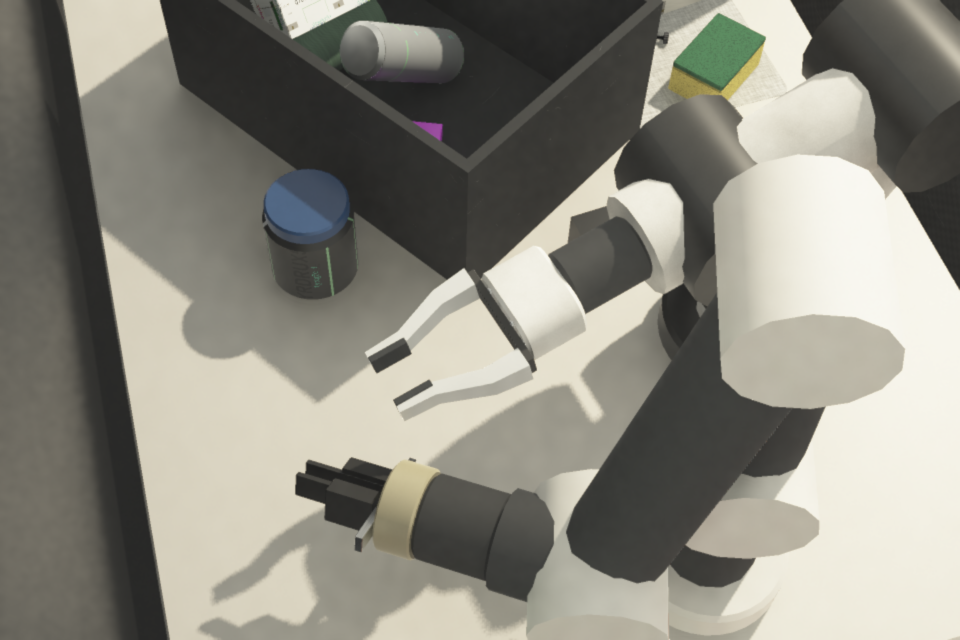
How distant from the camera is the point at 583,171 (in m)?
1.248

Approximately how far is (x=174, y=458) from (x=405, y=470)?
0.256 metres

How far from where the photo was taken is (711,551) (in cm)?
91.5

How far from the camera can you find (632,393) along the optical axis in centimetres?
114.1

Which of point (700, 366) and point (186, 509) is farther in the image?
point (186, 509)

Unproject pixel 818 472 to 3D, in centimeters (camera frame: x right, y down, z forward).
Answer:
(28.2, 12.7, 110.3)

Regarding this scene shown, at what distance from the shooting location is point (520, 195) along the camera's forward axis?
3.811 feet

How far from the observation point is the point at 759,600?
100.4cm

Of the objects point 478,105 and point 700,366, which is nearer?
point 700,366

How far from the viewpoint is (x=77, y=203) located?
1328 mm

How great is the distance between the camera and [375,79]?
1.218 metres

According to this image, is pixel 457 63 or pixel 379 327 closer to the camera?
pixel 379 327

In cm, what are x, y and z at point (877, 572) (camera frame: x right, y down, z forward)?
(31.7, 20.1, 105.6)

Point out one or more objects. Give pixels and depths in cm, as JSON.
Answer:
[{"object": "sponge", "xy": [717, 59], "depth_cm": 130.3}]

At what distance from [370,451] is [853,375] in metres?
0.496

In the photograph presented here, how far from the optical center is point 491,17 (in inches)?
52.41

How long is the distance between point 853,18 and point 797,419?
12.90 inches

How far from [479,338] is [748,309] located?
499 mm
